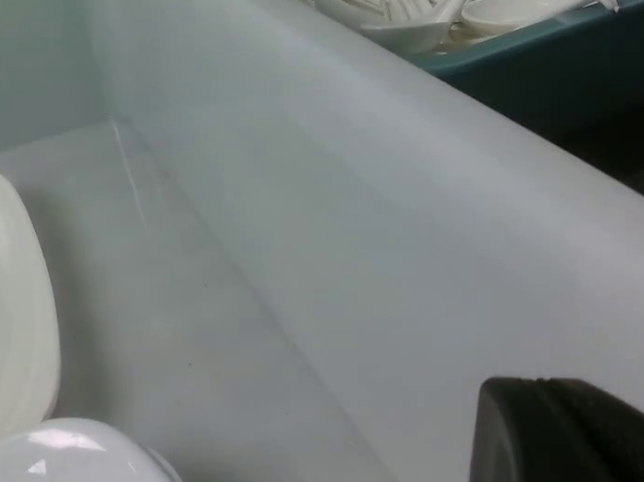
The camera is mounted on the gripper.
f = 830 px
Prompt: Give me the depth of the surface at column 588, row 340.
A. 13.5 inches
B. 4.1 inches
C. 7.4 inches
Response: C

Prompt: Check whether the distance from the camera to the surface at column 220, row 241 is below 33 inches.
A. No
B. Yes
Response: B

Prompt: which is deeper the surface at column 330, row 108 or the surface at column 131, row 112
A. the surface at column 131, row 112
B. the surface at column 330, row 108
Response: A

